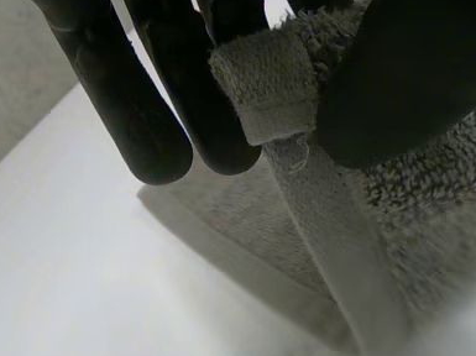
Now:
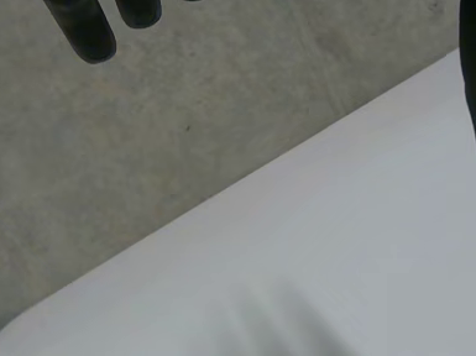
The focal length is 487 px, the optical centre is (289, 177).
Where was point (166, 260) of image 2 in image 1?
[52, 152]
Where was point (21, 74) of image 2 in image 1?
out of view
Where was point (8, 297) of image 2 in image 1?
out of view
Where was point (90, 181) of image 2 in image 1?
out of view
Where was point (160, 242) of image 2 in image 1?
[40, 139]
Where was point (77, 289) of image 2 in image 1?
out of view
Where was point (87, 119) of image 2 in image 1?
out of view
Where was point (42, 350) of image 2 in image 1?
out of view
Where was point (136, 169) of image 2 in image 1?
out of view
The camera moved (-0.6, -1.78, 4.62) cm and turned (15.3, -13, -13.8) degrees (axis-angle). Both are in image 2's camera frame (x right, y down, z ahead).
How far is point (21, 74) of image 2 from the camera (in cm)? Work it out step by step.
In image 1: out of view, so can't triangulate
Depth ≈ 57.7 cm
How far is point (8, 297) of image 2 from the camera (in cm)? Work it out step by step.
In image 1: out of view, so can't triangulate
Depth ≈ 61.9 cm
